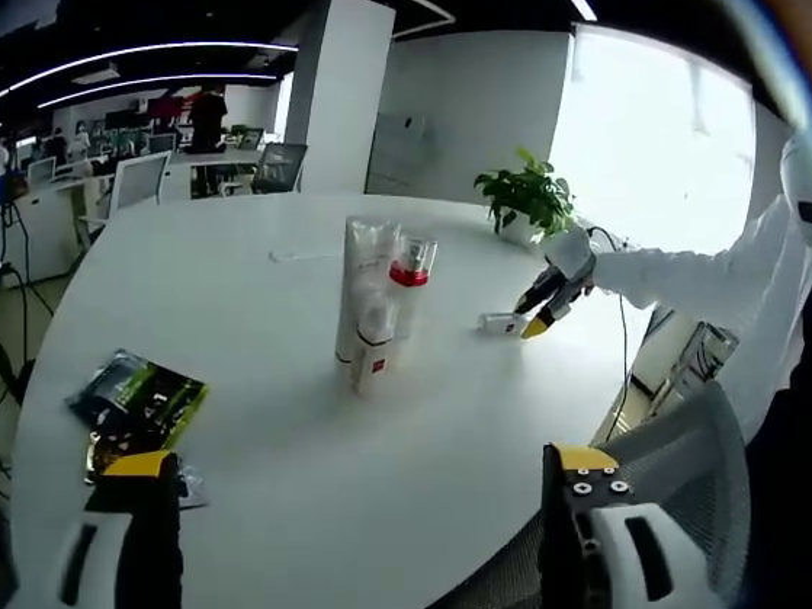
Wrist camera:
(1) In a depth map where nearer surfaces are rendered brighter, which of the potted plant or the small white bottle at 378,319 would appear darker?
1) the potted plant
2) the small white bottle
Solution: 1
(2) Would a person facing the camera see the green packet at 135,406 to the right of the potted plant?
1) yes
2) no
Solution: 1
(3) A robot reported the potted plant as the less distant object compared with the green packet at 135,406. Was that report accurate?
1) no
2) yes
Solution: 1
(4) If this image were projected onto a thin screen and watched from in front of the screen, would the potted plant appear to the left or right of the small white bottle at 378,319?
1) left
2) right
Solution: 2
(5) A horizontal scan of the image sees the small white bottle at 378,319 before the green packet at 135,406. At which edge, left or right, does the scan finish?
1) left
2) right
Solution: 1
